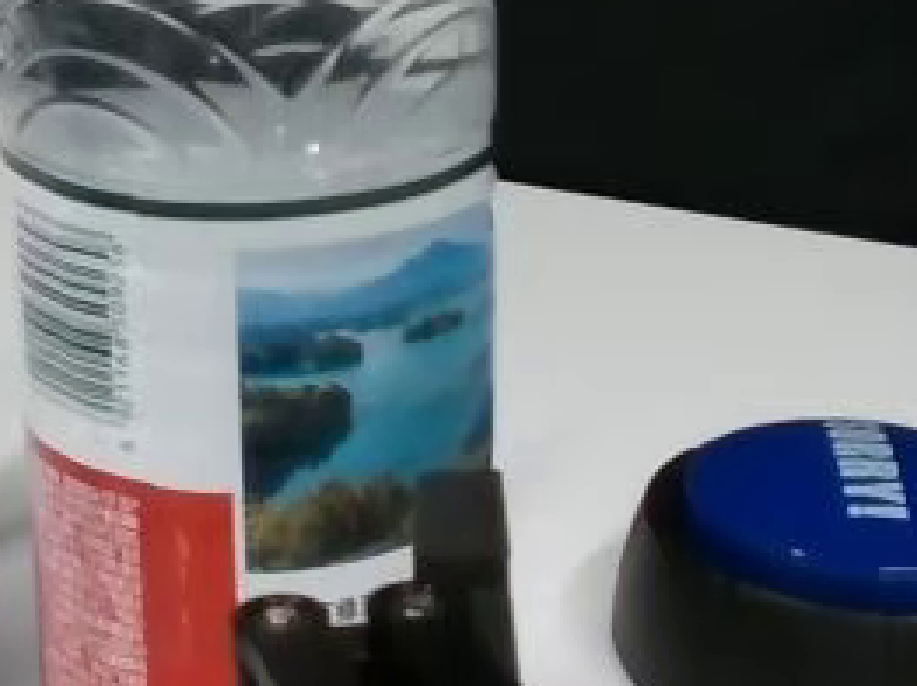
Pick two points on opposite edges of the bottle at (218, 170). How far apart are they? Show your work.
Real span ≈ 5.7 cm
Edge pixels: (16, 179), (488, 159)
Span in pixels = sqrt((488 - 16)^2 + (179 - 159)^2) = 472 px
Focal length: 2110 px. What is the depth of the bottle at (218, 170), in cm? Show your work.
Depth = focal length * real span / span in pixels = 2110 * 5.7 / 472 = 25.5 cm
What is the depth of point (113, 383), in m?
0.252
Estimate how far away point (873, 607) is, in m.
0.351
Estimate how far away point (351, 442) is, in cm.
25.2
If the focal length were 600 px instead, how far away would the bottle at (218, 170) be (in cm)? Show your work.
Depth = focal length * real span / span in pixels = 600 * 5.7 / 472 = 7.2 cm
